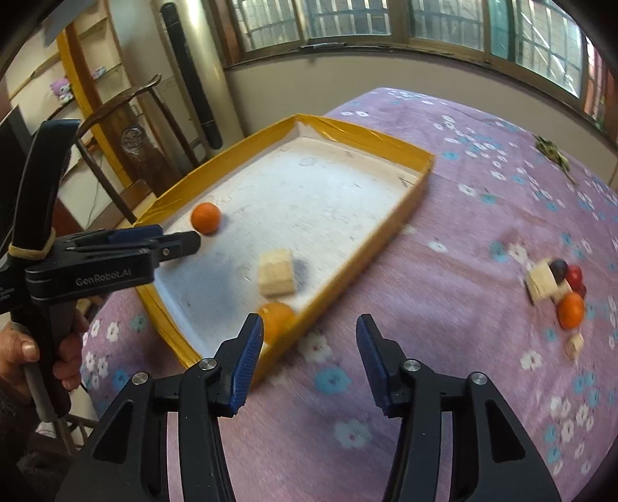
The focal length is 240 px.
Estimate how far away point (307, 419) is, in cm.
13.6
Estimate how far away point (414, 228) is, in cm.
22.0
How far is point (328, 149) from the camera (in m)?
0.32
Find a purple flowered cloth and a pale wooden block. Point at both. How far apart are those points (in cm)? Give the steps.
Purple flowered cloth: pixel (443, 292), depth ≈ 17.5 cm
Pale wooden block: pixel (275, 272), depth ≈ 17.7 cm
Difference in the image plane ≈ 13.9 cm
Depth difference = 17.7 − 17.5 = 0.2 cm
Straight-line distance = √(difference in the image plane² + depth difference²) = √(13.9² + 0.2²) = 13.9 cm
